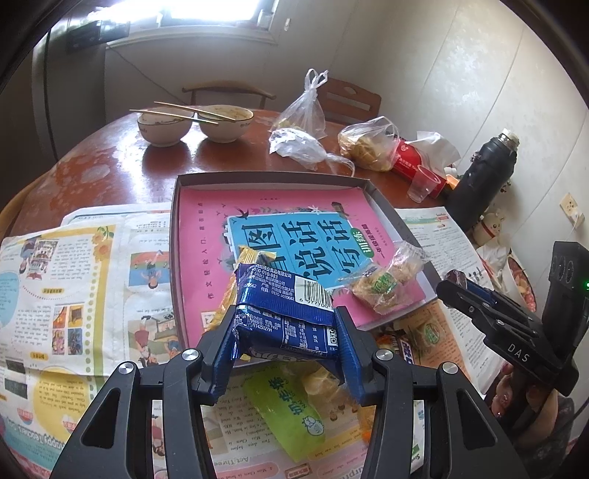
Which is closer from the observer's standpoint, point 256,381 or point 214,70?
point 256,381

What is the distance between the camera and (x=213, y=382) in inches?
2.65

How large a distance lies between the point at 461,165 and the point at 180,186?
1.069 m

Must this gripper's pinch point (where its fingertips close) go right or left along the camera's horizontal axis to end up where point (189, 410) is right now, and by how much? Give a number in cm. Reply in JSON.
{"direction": "left", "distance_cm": 2.9}

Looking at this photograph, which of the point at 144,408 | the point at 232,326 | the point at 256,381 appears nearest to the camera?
the point at 144,408

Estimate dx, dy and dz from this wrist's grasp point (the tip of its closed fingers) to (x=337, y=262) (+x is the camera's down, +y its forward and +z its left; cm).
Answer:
(-2.3, 13.3, -5.5)

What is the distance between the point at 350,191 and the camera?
35.7 cm

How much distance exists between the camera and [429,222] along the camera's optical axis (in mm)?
416

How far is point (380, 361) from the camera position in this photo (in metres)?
0.072

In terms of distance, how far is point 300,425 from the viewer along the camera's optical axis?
0.427 feet

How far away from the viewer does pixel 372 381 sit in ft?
0.221

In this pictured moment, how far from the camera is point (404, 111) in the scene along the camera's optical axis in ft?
3.118

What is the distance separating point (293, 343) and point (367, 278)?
15.1 centimetres

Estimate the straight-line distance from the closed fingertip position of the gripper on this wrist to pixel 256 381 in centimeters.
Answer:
7.9

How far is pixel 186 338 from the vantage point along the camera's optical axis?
0.159 metres

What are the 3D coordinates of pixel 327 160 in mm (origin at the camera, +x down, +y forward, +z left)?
(-167, 384, -67)

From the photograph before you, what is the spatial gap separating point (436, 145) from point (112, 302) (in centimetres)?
69.3

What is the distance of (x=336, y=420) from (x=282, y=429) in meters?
0.060

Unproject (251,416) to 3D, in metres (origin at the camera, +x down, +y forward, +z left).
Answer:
(0.133, 0.147, 0.031)

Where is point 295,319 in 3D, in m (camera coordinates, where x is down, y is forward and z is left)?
(0.031, 0.103, -0.003)

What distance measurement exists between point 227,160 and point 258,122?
0.795ft

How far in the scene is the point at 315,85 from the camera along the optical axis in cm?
40.2

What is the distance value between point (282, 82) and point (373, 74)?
58.4 centimetres

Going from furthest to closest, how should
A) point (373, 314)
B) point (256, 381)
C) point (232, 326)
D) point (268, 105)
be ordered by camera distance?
1. point (268, 105)
2. point (373, 314)
3. point (256, 381)
4. point (232, 326)

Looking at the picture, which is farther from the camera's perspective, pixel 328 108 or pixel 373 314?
pixel 328 108

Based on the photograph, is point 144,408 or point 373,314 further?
point 373,314

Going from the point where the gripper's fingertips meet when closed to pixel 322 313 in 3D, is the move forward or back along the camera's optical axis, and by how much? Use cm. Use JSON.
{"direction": "back", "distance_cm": 2.0}
